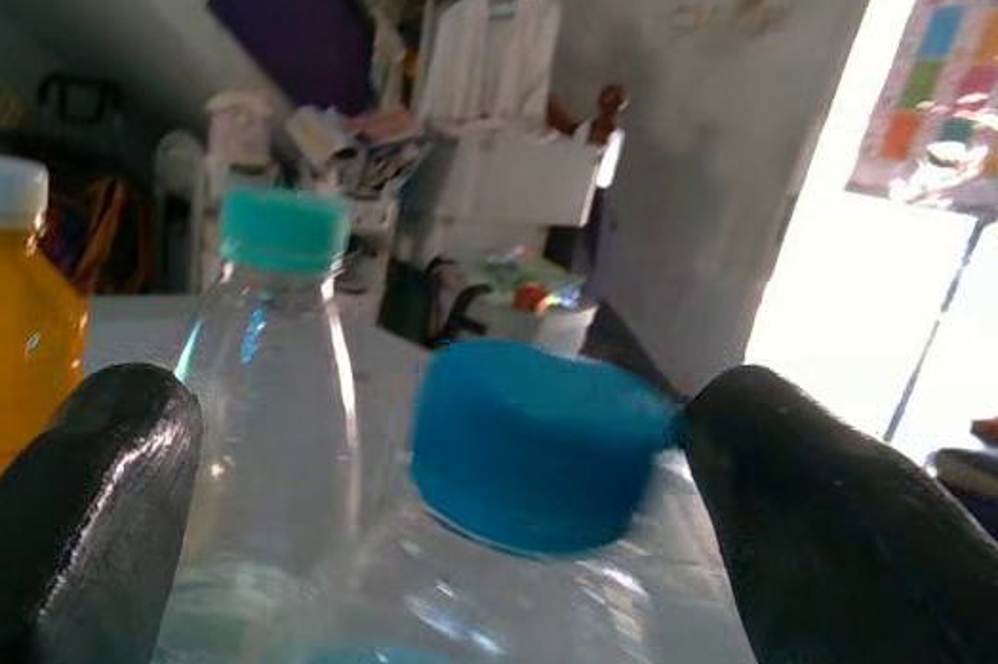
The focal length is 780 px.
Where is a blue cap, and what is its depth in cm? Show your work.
Location: (532, 440)
Edge pixels: (414, 420), (648, 481)
Span in pixels = √((648 - 414)² + (481 - 420)²) = 242 px
True span ≈ 2.7 cm
Distance from the camera = focal length · true span / span in pixels = 780 · 2.7 / 242 = 8.7 cm
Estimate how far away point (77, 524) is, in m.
0.064
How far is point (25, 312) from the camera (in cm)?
24.7
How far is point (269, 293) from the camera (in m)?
0.188
